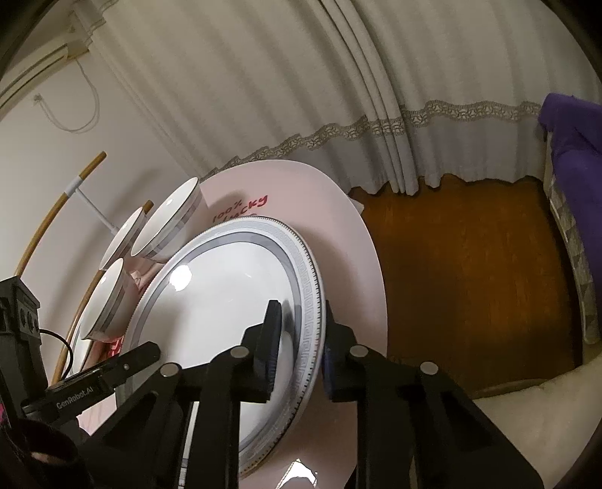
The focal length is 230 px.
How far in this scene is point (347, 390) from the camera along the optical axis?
0.064m

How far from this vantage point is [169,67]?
827 mm

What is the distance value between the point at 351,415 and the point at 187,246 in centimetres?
18.6

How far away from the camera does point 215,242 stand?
18.4 cm

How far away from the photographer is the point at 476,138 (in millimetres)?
683

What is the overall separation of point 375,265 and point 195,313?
0.142 meters

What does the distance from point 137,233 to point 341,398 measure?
33.4 cm

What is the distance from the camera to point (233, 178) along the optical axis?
13.51 inches

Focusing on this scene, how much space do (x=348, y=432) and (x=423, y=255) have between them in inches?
35.74

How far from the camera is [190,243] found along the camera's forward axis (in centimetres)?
19.6

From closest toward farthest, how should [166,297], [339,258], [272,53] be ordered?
[339,258], [166,297], [272,53]

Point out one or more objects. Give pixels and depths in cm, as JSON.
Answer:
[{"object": "wooden floor", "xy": [470, 271], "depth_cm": 69.2}, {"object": "round pink bench", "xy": [361, 271], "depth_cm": 13.4}]

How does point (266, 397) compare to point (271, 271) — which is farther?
point (271, 271)

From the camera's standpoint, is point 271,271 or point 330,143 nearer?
point 271,271

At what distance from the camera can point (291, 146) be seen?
1117mm

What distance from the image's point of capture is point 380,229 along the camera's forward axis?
3.392 feet

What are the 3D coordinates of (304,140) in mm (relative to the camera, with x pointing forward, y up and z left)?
(1049, 525, -45)

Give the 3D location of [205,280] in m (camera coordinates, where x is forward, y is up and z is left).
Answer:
(0.182, -0.026, 0.075)
